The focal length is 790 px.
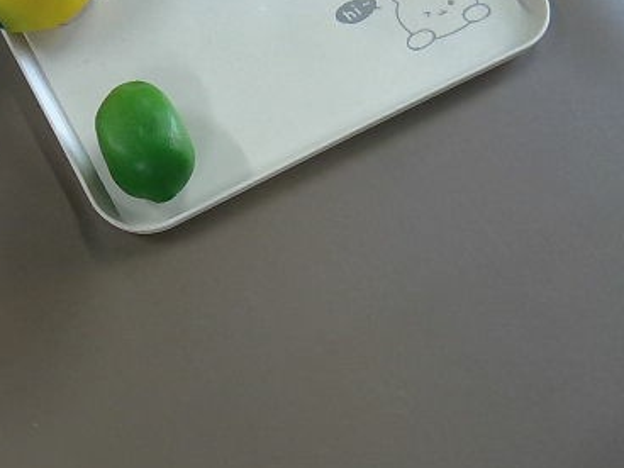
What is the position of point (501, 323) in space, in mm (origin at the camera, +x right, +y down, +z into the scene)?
(103, 49, 439)

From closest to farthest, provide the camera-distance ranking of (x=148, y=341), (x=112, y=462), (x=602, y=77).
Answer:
(x=112, y=462)
(x=148, y=341)
(x=602, y=77)

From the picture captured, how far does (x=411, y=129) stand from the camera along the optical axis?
18.94 inches

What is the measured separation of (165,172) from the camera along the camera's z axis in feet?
1.378

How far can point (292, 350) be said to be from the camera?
42.5 cm

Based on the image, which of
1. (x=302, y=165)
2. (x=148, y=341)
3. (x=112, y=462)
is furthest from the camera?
(x=302, y=165)

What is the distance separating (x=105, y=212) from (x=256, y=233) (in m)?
0.086

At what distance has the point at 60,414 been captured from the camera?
402mm

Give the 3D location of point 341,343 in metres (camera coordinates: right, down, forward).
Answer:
(0.016, 0.059, 0.428)

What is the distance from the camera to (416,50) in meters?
0.501

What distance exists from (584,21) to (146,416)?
36.0cm

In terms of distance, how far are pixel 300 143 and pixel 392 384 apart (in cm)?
15.0

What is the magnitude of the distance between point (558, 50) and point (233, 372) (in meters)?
0.284

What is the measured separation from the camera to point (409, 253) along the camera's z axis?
45.1cm

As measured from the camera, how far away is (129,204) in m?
0.447

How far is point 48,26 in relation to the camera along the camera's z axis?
47.1cm

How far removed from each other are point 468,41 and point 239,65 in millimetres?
142

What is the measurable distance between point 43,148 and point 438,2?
26.1cm

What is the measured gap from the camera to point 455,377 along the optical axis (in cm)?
42.6

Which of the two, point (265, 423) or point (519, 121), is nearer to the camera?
point (265, 423)

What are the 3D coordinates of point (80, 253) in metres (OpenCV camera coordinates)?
(-0.131, 0.011, 0.437)

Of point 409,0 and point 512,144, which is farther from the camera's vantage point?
point 409,0

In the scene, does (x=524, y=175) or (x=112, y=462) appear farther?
(x=524, y=175)
